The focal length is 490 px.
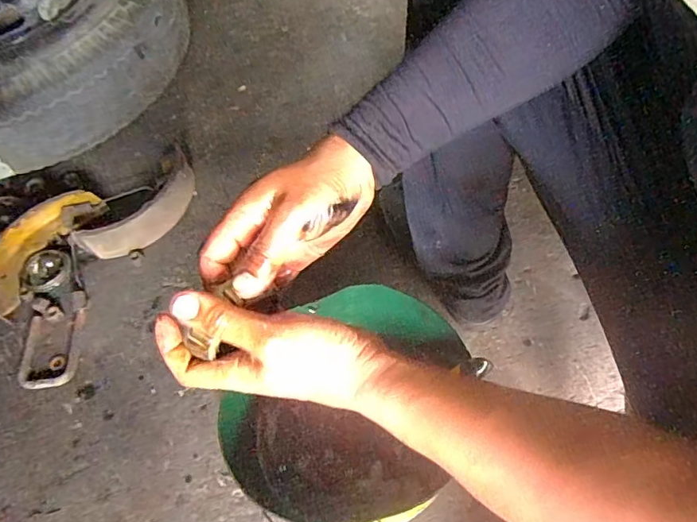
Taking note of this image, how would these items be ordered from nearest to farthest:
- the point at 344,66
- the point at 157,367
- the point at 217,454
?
the point at 217,454
the point at 157,367
the point at 344,66

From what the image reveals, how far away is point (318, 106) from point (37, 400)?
2.439ft

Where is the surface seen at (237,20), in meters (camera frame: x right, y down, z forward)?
(-0.271, -0.592, 1.246)

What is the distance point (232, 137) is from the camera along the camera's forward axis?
1015 mm

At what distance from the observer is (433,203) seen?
64.1 cm

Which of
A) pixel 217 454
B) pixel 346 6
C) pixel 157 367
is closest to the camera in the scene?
pixel 217 454

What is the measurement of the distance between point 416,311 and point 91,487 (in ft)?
1.713

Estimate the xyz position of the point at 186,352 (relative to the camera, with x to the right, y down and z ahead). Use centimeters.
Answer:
(-11.9, 6.8, 36.6)

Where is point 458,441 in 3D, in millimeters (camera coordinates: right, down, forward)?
(65, 107, 286)

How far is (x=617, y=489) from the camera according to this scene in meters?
0.233

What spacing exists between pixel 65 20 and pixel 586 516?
109.4 centimetres

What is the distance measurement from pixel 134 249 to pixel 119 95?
1.073ft

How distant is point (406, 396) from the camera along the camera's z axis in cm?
30.9

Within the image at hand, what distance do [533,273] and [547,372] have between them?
0.550ft

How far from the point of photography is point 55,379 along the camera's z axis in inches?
30.87

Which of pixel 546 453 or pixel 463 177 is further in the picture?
pixel 463 177

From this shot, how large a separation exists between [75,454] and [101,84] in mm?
655

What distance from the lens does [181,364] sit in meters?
0.365

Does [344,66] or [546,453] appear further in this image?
[344,66]

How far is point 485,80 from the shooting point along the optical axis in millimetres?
365

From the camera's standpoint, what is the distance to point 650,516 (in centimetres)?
22.0

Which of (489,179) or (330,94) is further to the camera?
(330,94)

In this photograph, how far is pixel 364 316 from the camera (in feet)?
1.994
